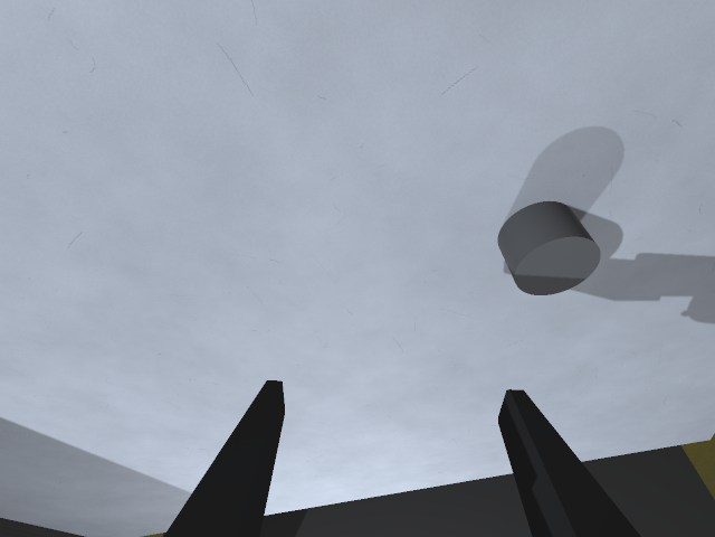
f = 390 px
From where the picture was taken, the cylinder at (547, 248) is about 0.169m away.
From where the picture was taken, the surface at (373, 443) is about 0.379m away.
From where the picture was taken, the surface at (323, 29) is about 0.129m away.
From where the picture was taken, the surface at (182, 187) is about 0.168m away.
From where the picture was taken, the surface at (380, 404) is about 0.321m away.
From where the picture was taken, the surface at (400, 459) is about 0.413m away.
